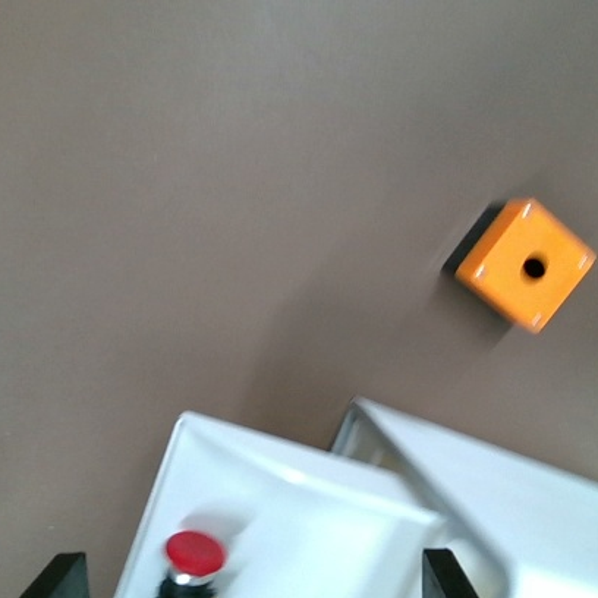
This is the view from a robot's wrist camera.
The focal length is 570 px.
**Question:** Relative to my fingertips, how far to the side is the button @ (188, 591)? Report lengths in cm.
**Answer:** left 5.0 centimeters

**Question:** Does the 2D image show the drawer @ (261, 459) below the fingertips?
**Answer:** no

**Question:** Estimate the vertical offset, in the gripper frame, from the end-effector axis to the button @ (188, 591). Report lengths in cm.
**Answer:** down 10.2 centimeters

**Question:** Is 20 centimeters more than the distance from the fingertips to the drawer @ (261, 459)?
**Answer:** yes

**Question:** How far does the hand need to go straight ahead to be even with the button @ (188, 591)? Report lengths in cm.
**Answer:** 16.5 centimeters

